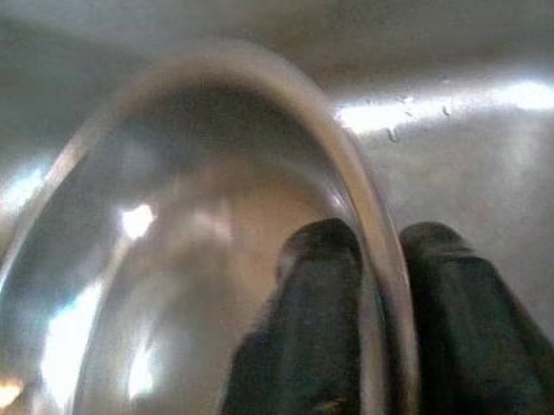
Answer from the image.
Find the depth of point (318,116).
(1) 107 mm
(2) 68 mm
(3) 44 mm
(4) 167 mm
(1)
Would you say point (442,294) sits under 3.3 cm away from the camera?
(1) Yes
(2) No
(2)
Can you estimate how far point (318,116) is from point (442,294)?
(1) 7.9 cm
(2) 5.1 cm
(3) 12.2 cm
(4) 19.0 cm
(2)
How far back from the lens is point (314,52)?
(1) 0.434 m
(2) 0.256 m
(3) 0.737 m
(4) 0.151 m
(2)
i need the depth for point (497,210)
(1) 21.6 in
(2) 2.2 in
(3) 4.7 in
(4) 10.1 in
(4)
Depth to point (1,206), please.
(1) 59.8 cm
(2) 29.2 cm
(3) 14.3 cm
(2)
